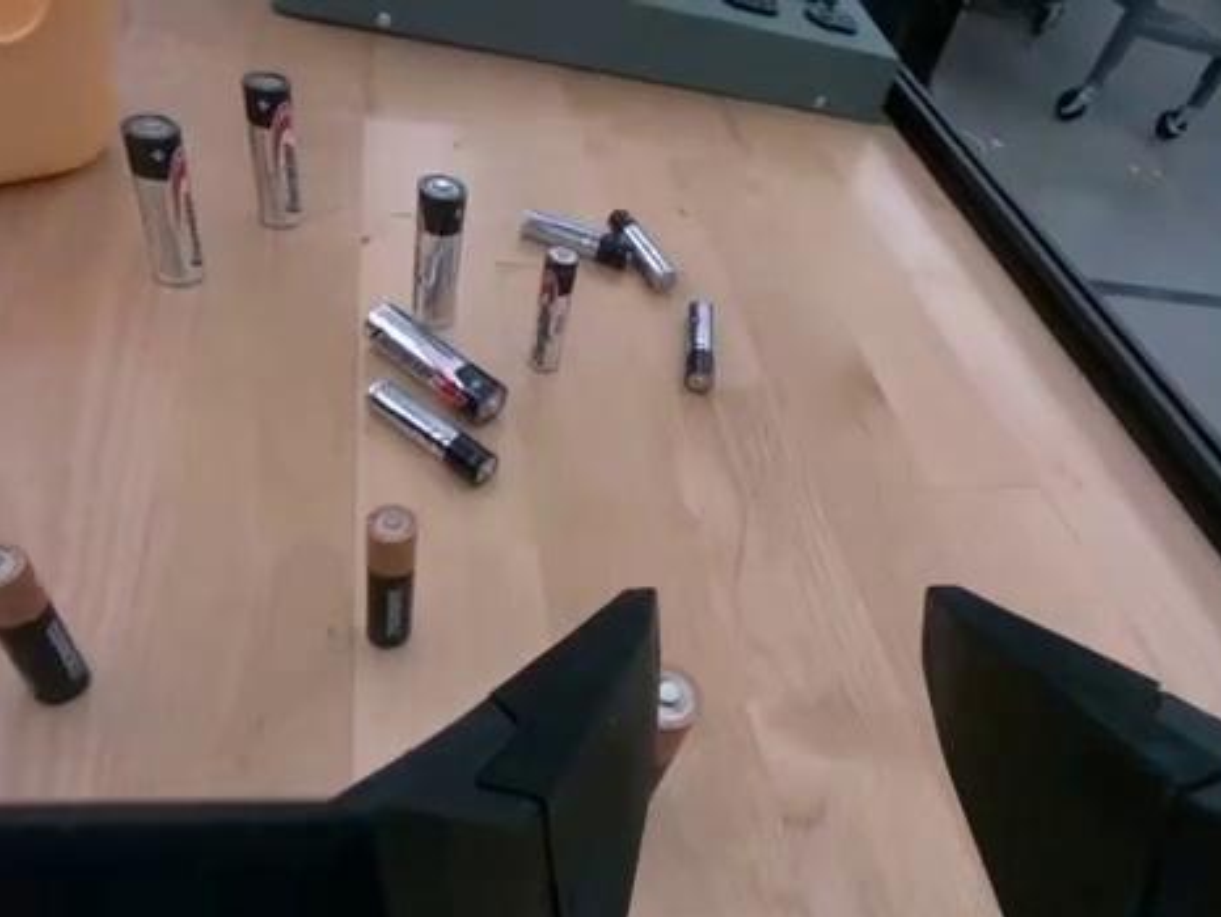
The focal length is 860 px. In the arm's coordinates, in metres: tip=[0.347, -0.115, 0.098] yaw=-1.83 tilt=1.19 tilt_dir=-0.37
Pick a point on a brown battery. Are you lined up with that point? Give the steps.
Brown battery: pixel (679, 692)
Where the gripper would land, going straight down: (625, 913)
Error right in the image ≈ -0.002 m
Error up in the image ≈ 0.021 m
Image right, in the arm's axes = (cos(yaw), sin(yaw)) = (cos(-1.83), sin(-1.83)) = (-0.256, -0.967)
Image up, in the arm's axes = (-sin(yaw), cos(yaw)) = (0.967, -0.256)
Move = error right * image right + error up * image up = -0.002 * (-0.256, -0.967) + 0.021 * (0.967, -0.256) = (0.021, -0.003) m
Goal = tip + move = (0.347, -0.115) + (0.021, -0.003) = (0.368, -0.118) m
Distance to move = sqrt(0.021^2 + (-0.003)^2) = 0.021 m
Lined up (within 0.02 m)? 0.021 >= 0.02, so no
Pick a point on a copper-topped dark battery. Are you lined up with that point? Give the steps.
Copper-topped dark battery: pixel (394, 525)
Where the gripper would land, going straight down: (625, 913)
Error right in the image ≈ -0.062 m
Error up in the image ≈ 0.055 m
Image right, in the arm's axes = (cos(yaw), sin(yaw)) = (cos(-1.83), sin(-1.83)) = (-0.256, -0.967)
Image up, in the arm's axes = (-sin(yaw), cos(yaw)) = (0.967, -0.256)
Move = error right * image right + error up * image up = -0.062 * (-0.256, -0.967) + 0.055 * (0.967, -0.256) = (0.069, 0.046) m
Goal = tip + move = (0.347, -0.115) + (0.069, 0.046) = (0.416, -0.069) m
Distance to move = sqrt(0.069^2 + 0.046^2) = 0.083 m
Lined up (within 0.02 m)? 0.083 >= 0.02, so no
